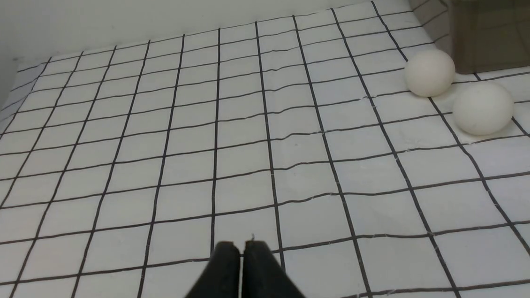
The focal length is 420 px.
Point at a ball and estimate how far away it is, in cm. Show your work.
Location: (430, 65)
Edges: (426, 50), (433, 95)
Size in pixels = √((433 − 426)² + (95 − 50)²) = 46 px
Physical size ≈ 3.9 cm
Depth = focal length × physical size / size in pixels = 420 × 3.9 / 46 = 35.6 cm
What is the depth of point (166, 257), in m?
0.301
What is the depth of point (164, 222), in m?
0.325
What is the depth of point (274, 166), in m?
0.347
